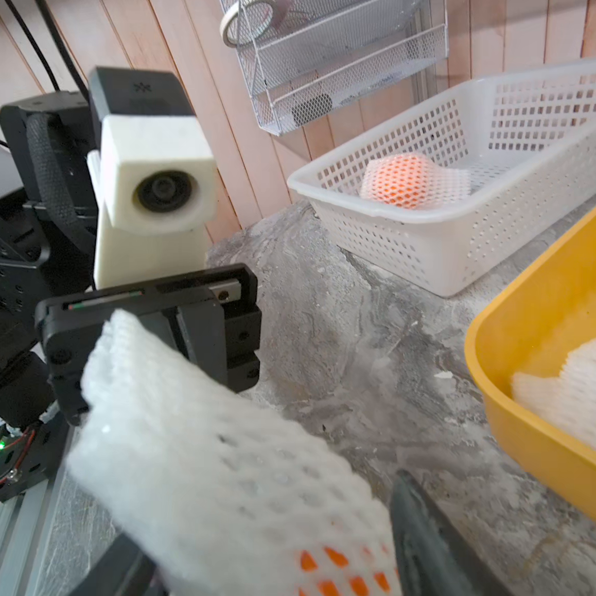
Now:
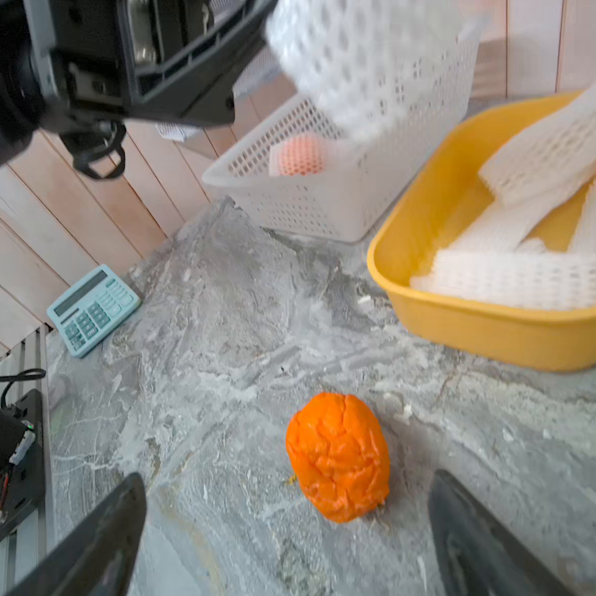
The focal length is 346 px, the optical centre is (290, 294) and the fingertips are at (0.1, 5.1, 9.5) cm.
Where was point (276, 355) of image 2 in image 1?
[321, 407]
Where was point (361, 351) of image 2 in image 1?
[426, 444]
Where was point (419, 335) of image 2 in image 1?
[512, 456]
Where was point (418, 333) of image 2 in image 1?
[511, 453]
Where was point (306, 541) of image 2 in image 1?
out of view
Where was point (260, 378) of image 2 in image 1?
[297, 428]
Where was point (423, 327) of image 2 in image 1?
[522, 451]
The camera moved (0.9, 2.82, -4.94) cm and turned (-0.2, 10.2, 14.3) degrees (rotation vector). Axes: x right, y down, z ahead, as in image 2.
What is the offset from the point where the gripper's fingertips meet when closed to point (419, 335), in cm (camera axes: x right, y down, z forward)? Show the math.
Same point in image 1: (512, 456)
Lens distortion: small, but non-square pixels can throw off triangulation
Depth ~ 26.1 cm
Right of the camera ~ 9.8 cm
Down from the camera ~ 2.9 cm
Offset = (right, down, depth) - fingertips = (9.8, 2.9, 26.1) - (0.1, 5.1, 9.5) = (9.7, -2.2, 16.6) cm
Between the fingers? no
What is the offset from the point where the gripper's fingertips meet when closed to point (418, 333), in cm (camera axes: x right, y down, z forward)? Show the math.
Same point in image 1: (511, 453)
Lens distortion: small
With the camera's turn undone = (511, 453) rotated by (0.2, -10.2, -14.3) degrees = (461, 390)
Disparity in y = 390 - 333 = 57 px
Pixels from centre = 390 - 294 = 96 px
Depth = (focal length * move down - pixels from centre * move ahead) / disparity = (346 * 2.82 - 96 * (-4.94)) / 57 = (975.72 - (-474.24)) / 57 = 1449.96 / 57 = 25.4 cm
Right of the camera ~ 9.4 cm
Down from the camera ~ 2.6 cm
Offset = (right, down, depth) - fingertips = (9.4, 2.6, 25.4) - (0.1, 5.1, 9.5) = (9.3, -2.5, 15.9) cm
Between the fingers? no
